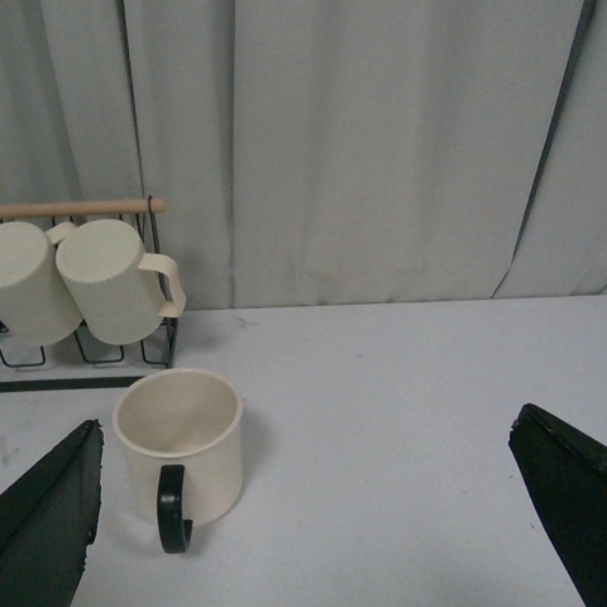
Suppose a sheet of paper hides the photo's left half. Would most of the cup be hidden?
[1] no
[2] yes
2
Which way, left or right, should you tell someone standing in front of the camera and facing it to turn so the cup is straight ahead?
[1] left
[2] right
2
